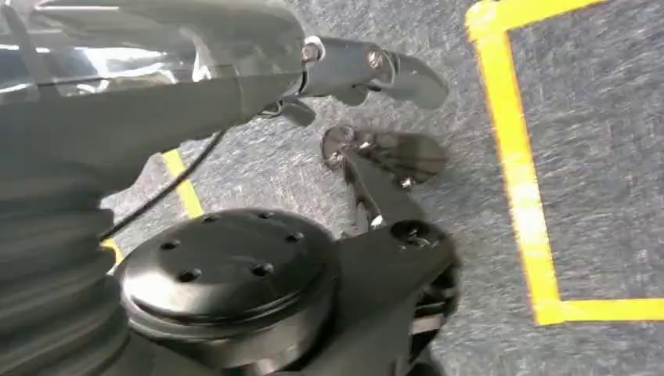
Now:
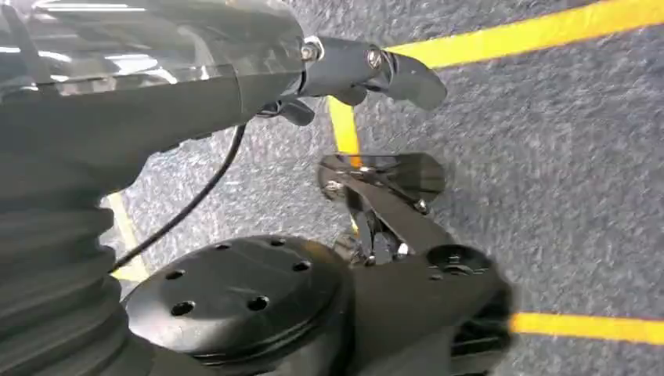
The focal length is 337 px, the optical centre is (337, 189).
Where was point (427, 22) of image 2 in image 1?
out of view
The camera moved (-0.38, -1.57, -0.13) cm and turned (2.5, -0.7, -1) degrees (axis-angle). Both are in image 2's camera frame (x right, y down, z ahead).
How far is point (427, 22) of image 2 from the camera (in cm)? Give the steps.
Same point in image 1: out of view, so can't triangulate
Estimated depth ≈ 27.8 cm
